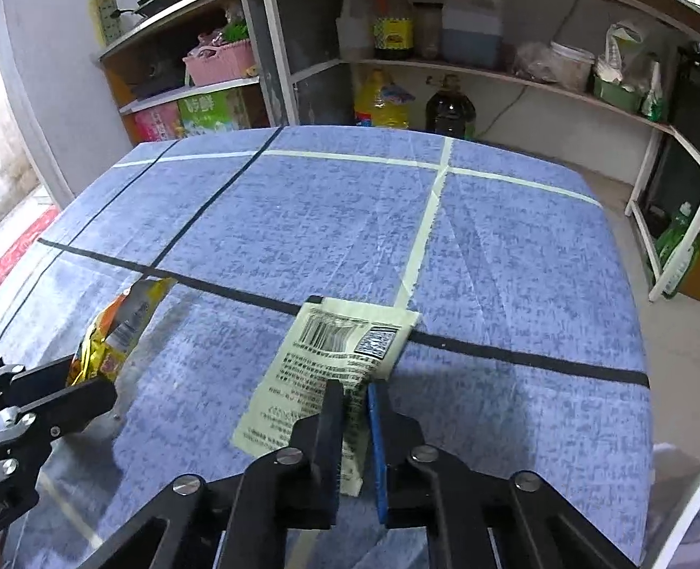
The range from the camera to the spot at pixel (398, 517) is 62 mm.
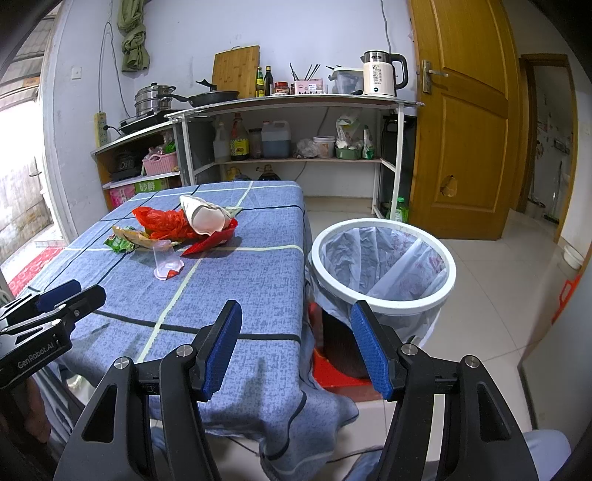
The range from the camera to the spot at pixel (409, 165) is 1023 mm.
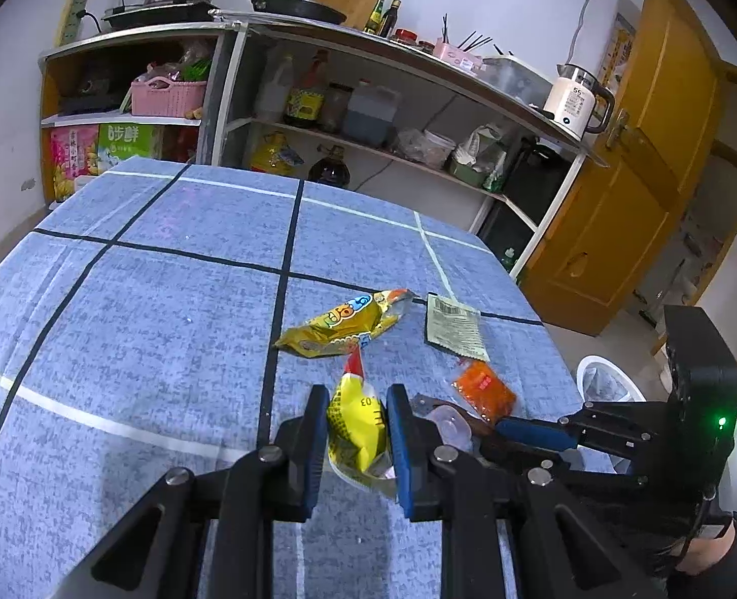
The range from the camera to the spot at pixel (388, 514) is 131 mm.
